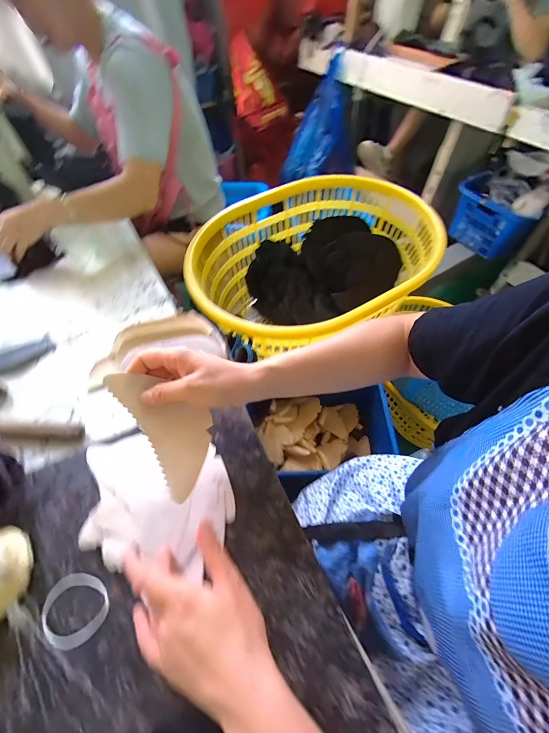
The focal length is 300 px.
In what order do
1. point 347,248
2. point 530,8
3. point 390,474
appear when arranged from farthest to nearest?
1. point 530,8
2. point 347,248
3. point 390,474

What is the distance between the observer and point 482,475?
225mm

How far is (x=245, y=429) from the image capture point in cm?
42.4

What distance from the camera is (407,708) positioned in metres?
0.345

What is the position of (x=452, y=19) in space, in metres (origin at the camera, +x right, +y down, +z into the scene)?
(0.616, -1.198, 1.026)

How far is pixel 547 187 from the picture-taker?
107.9 centimetres

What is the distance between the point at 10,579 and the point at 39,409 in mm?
237

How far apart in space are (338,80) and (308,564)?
5.672 feet

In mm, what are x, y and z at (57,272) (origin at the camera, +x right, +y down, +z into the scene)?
(-484, -210, 662)

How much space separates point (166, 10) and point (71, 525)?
5.711 ft

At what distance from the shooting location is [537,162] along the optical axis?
112.3 cm

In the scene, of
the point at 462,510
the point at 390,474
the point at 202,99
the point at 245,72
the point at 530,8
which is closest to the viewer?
the point at 462,510

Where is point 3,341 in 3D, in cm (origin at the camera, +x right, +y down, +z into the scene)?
(-51.8, -4.8, 56.7)

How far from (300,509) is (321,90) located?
65.98 inches

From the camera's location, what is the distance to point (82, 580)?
32.7 cm

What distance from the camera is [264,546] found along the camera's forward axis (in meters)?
0.340

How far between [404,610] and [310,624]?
13.8 centimetres

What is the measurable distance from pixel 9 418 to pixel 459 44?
173.5cm

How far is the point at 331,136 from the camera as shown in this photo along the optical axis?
1.506 metres

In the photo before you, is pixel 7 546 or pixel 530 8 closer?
pixel 7 546

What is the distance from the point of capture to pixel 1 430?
0.427m

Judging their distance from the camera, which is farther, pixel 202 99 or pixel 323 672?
pixel 202 99

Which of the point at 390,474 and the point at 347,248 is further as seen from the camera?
the point at 347,248
